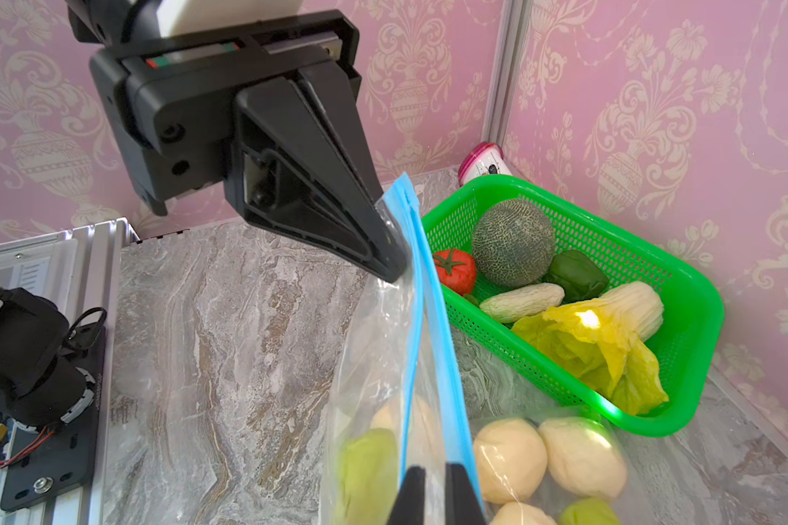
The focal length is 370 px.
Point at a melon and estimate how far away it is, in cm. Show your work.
Position in the image: (514, 241)
Endpoints: (499, 203), (528, 284)
Apparent size = √((528 - 499)² + (284 - 203)²) = 86 px
Real size ≈ 11.2 cm
Distance = focal length × real size / apparent size = 370 × 11.2 / 86 = 48.2 cm
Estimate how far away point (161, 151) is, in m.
0.121
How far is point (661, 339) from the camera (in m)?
0.510
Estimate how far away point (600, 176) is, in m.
0.631
